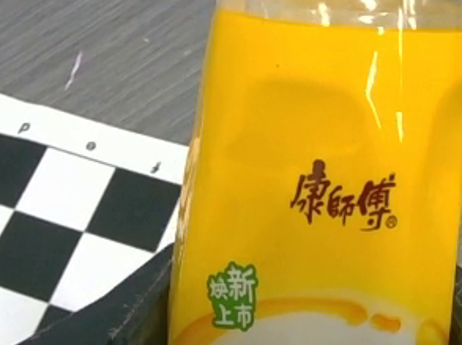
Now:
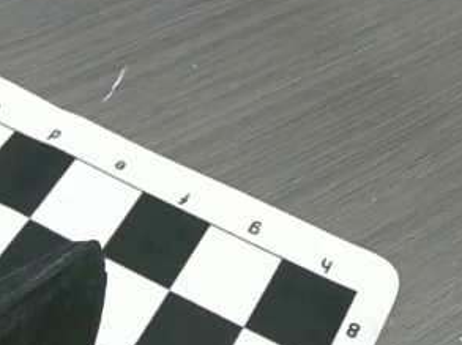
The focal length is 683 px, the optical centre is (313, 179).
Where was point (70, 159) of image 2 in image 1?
[42, 148]
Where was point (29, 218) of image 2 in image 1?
[13, 209]
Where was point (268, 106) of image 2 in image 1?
hidden
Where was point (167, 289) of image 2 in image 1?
[153, 252]
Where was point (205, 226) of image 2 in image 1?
[179, 188]
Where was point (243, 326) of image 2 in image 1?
hidden
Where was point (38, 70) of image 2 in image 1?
out of view
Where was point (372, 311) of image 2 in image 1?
hidden
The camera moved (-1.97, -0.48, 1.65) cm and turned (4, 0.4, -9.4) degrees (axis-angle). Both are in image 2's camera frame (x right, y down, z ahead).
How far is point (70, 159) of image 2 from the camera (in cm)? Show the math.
In image 1: (42, 148)
Lens distortion: small
With the camera's turn undone = (42, 148) rotated by (-4, -0.4, 9.4) degrees = (42, 151)
Parallax in x = 42 − 70 = -28 px
Pixels from centre = 42 − 313 = -271 px
Depth = (focal length × move right − pixels from centre × move ahead) / parallax = (683 × (-1.97) − (-271) × 1.65) / (-28) = (-1345.51 − (-447.15)) / (-28) = -898.36 / (-28) = 32.1 cm
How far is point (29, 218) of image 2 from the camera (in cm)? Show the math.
In image 1: (13, 209)
Lens distortion: small
With the camera's turn undone = (13, 209) rotated by (-4, -0.4, 9.4) degrees = (2, 207)
Parallax in x = 2 − 29 = -27 px
Pixels from centre = 2 − 313 = -311 px
Depth = (focal length × move right − pixels from centre × move ahead) / parallax = (683 × (-1.97) − (-311) × 1.65) / (-27) = (-1345.51 − (-513.15)) / (-27) = -832.36 / (-27) = 30.8 cm
